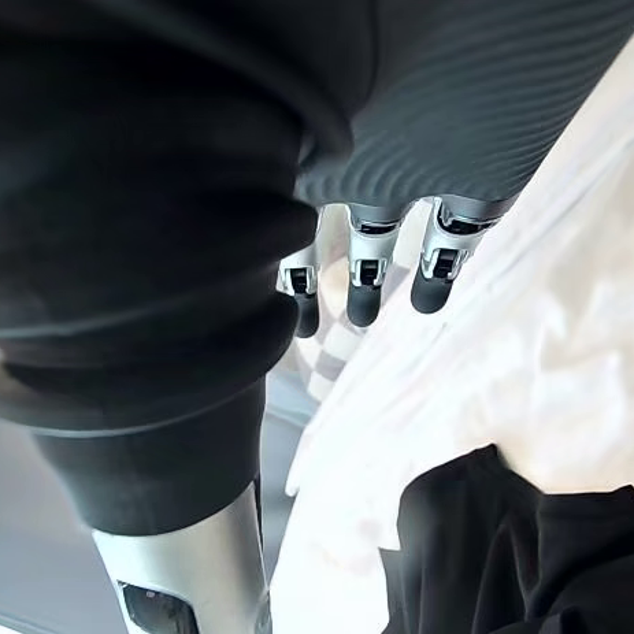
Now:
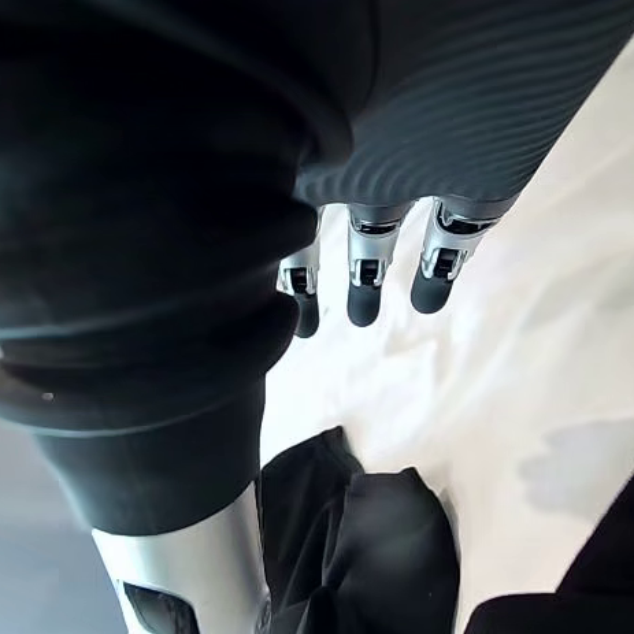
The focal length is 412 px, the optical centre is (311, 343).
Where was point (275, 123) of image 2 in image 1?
on the gripper
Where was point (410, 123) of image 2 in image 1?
on the gripper
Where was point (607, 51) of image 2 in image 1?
on the gripper
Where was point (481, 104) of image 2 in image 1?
on the gripper
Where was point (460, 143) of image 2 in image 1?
on the gripper
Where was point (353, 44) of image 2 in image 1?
on the gripper
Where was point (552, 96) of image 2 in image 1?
on the gripper
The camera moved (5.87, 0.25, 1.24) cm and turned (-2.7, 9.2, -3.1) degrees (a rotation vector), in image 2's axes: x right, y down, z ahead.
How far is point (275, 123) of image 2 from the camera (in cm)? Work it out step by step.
In image 1: it moves with the camera, so can't triangulate
Depth by eye: about 5.0 cm
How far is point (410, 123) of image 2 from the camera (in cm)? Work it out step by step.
In image 1: it moves with the camera, so can't triangulate
Depth by eye: about 6.6 cm
